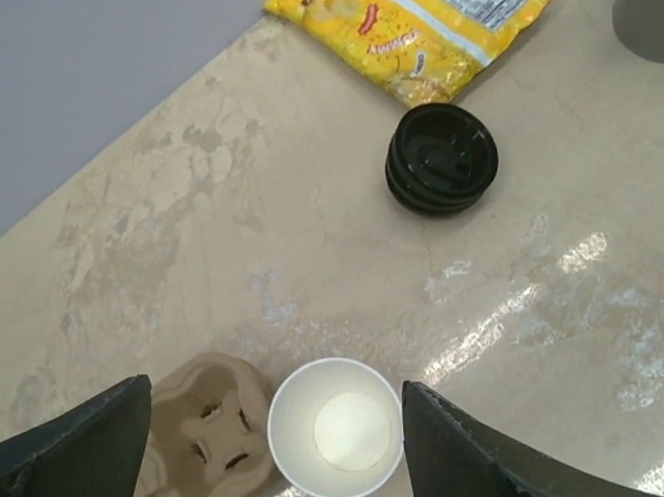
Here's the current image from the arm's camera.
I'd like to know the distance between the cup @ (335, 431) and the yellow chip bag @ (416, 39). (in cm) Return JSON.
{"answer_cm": 36.5}
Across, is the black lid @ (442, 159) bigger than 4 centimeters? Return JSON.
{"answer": true}
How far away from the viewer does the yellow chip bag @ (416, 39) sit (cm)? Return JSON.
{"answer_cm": 47.5}
